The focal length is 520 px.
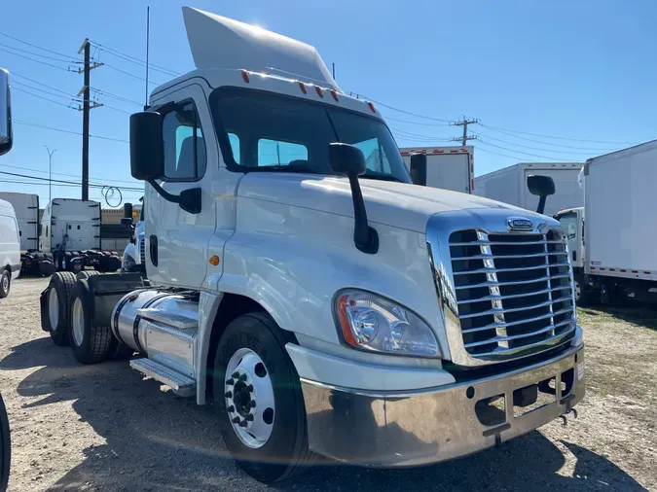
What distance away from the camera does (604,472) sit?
11.6 feet

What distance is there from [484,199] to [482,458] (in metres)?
1.85

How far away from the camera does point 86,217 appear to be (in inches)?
955

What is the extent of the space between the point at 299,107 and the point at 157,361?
8.23 ft

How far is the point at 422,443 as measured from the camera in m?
2.54

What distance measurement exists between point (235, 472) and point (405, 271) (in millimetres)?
1884

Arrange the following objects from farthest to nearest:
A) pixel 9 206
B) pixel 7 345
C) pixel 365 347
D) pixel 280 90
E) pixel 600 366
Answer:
1. pixel 9 206
2. pixel 7 345
3. pixel 600 366
4. pixel 280 90
5. pixel 365 347

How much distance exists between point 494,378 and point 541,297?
0.67 meters

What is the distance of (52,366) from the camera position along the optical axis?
21.1 feet

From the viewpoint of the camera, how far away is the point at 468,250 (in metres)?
2.76

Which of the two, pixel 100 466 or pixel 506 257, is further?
pixel 100 466

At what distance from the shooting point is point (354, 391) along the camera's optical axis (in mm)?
2588

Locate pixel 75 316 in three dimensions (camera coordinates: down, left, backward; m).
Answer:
(0.91, 3.27, -6.74)

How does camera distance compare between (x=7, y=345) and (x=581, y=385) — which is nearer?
(x=581, y=385)

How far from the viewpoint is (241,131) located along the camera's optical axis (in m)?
3.89

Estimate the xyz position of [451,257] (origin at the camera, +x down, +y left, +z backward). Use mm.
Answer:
(57, -627, -2666)

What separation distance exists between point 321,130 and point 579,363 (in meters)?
2.51

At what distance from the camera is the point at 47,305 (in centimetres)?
777

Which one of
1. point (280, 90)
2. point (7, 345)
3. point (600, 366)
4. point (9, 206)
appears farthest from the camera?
point (9, 206)

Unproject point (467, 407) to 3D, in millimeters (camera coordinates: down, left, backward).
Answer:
(813, -698, -2615)

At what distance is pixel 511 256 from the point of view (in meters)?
2.89

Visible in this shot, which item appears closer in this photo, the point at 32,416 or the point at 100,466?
the point at 100,466

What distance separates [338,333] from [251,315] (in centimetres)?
81
